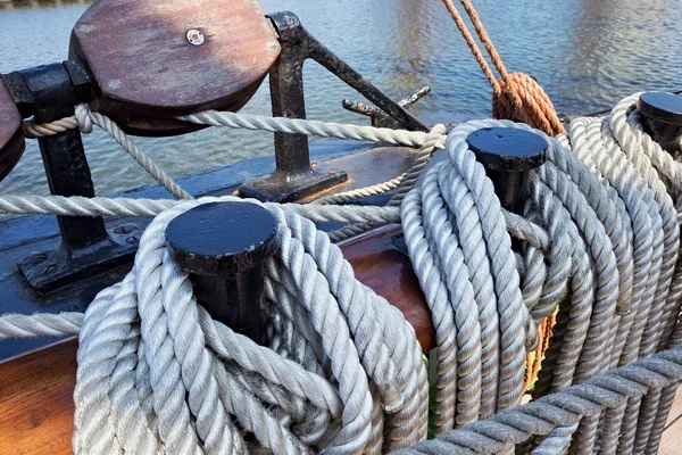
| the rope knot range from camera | 5 feet |
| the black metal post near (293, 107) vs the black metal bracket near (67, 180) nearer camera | The black metal bracket |
